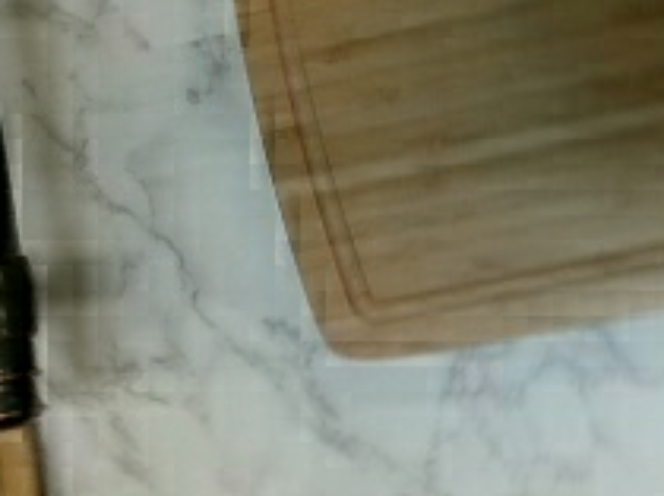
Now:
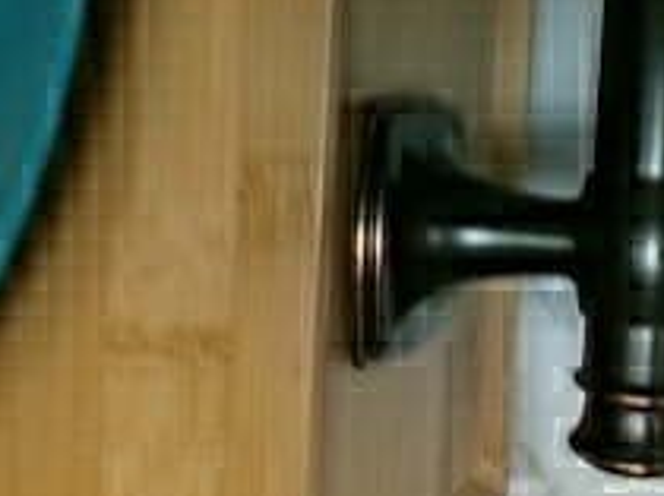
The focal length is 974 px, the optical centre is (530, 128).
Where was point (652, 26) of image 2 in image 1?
out of view
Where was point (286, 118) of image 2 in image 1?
out of view
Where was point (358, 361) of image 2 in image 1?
out of view
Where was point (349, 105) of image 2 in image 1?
out of view
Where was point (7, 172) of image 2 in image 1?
out of view
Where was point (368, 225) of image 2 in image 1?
out of view
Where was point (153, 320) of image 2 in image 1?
out of view
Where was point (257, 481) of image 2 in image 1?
out of view
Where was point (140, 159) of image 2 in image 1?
out of view
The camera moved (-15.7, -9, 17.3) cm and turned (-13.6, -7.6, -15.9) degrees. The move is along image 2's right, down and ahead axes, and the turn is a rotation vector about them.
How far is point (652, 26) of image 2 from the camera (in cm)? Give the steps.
Same point in image 1: out of view, so can't triangulate
Estimated depth ≈ 17.5 cm
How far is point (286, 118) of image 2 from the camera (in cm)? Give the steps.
Same point in image 1: out of view, so can't triangulate
Estimated depth ≈ 15.0 cm
